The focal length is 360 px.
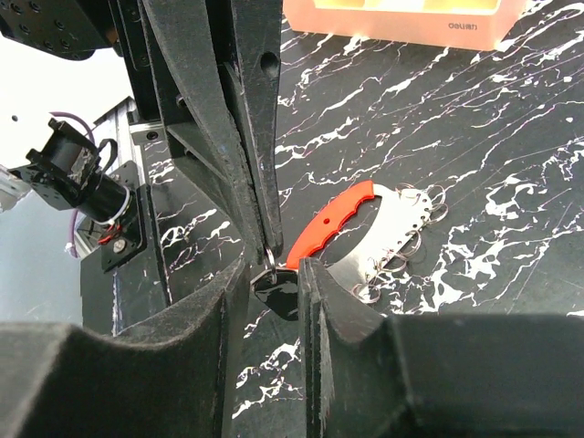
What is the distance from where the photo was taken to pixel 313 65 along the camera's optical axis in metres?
0.502

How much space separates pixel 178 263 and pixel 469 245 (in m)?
0.306

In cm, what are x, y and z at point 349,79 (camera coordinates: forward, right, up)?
(45.1, 7.2, 18.0)

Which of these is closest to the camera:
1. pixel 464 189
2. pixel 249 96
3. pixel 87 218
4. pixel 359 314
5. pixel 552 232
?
pixel 359 314

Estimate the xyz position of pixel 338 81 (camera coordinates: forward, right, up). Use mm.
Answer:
(458, 59, 180)

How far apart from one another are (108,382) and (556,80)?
0.414 meters

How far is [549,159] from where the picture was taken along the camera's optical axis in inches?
11.42

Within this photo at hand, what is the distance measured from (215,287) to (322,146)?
330 mm

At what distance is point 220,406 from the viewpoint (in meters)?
0.078

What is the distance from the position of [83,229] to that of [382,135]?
1.496ft

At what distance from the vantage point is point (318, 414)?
0.252 feet

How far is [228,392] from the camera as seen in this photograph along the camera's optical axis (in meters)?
0.089

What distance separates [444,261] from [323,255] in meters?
0.106

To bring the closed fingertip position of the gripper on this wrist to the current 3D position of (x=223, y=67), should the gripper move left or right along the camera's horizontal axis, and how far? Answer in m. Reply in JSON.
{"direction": "left", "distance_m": 0.020}

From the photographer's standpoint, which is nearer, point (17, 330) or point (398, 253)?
point (17, 330)

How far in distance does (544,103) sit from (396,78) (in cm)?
15.7

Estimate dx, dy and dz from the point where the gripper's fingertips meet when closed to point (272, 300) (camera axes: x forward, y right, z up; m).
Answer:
(0.010, -0.001, -0.018)

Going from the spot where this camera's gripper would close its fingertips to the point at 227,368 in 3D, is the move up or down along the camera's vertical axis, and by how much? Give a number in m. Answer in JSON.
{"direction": "down", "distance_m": 0.019}

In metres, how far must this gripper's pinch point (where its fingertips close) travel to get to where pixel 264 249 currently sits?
0.008

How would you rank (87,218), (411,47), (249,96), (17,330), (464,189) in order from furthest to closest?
(87,218) > (411,47) > (464,189) > (249,96) > (17,330)

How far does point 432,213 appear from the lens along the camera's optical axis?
12.26 inches

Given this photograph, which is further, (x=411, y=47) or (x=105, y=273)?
(x=105, y=273)

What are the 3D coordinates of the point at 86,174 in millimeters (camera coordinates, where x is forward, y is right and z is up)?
(444, -257, 59)

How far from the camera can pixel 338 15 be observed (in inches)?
18.87

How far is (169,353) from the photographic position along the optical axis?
0.045 metres

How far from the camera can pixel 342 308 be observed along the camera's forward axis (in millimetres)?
88
